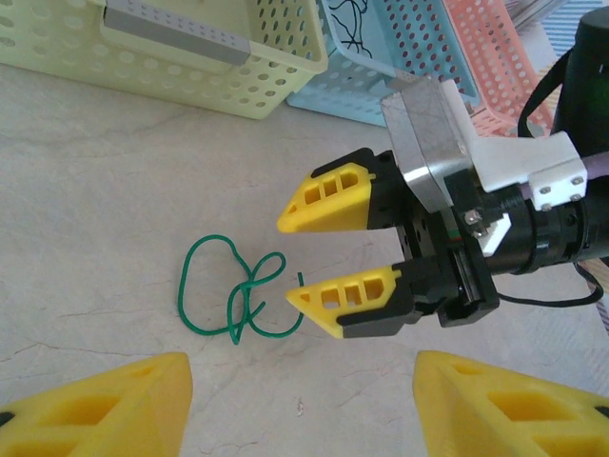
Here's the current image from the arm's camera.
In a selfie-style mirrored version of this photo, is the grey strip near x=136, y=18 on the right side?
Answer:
Yes.
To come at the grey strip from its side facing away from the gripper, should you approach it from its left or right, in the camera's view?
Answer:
Left.
